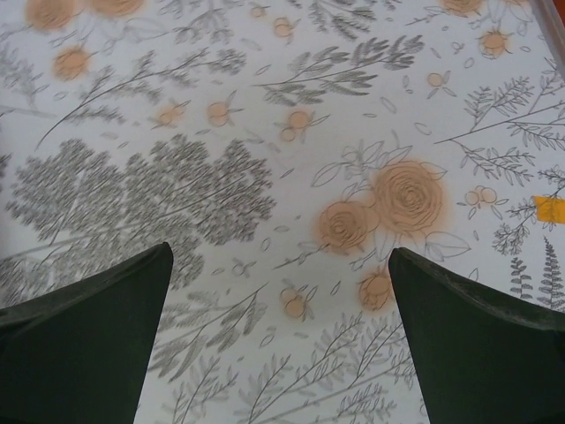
Prompt: What is the distance between the camera and point (134,280) in cm?
Response: 11cm

Prompt: What is the distance between the camera and point (270,270) in cm?
Response: 19cm

Prompt: What is the distance between the camera and point (428,137) in cm?
Response: 21cm

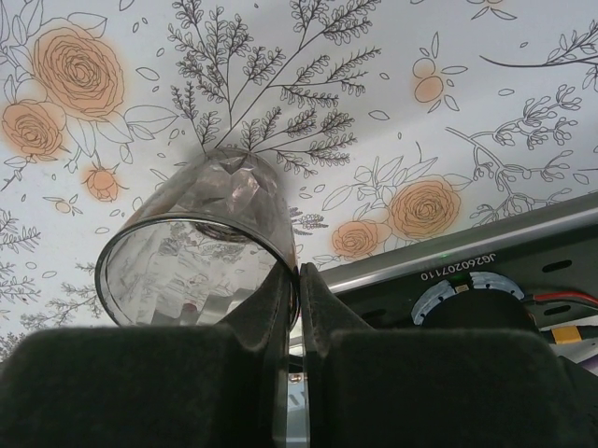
Prompt: What is the distance between the camera and point (284,174) in cm?
Response: 19cm

Prompt: What is the distance between the camera and point (387,135) in cm?
Response: 18cm

Prompt: What is the distance between the camera and point (106,322) in cm?
Response: 26cm

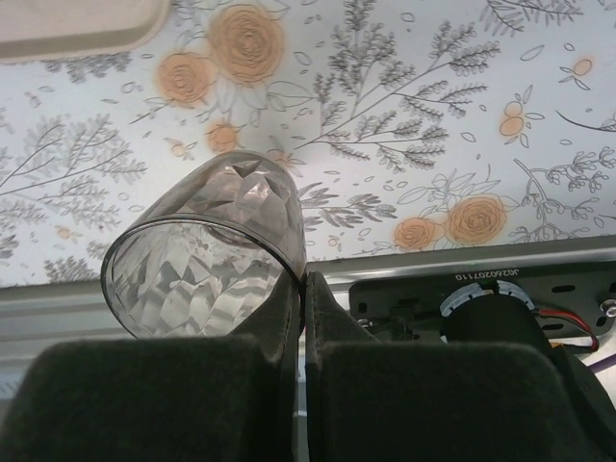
Prompt: What is the distance between the camera and point (34,265) in cm?
Response: 29cm

Prompt: What is the distance between the camera and point (542,53) in cm?
Response: 20cm

Prompt: What is the distance between the camera and point (435,192) in cm?
Response: 24cm

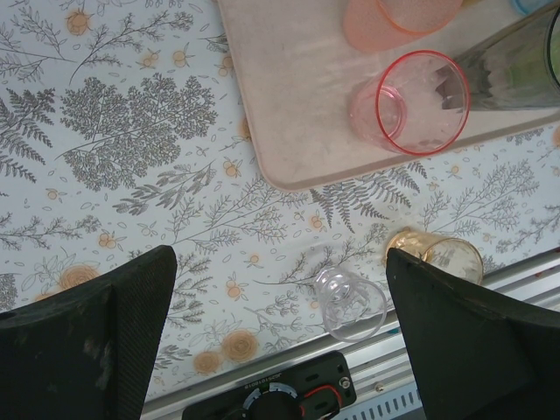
Prompt: What is the distance between the camera and point (87,313) in cm?
Response: 8cm

Prompt: What is the distance between the camera and point (400,150) in cm?
Response: 28cm

Prompt: What is the distance between the camera and point (184,171) in cm?
Response: 35cm

